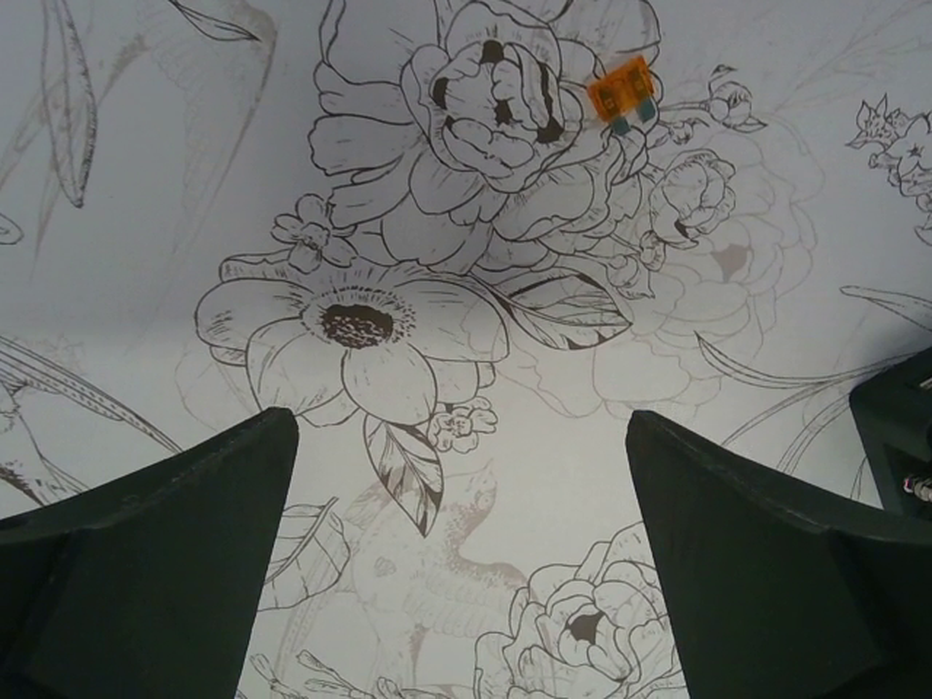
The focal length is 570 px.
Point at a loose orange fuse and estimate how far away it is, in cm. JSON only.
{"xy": [622, 89], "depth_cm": 17.4}
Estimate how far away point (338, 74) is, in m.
0.166
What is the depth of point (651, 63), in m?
0.175
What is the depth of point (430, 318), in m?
0.189
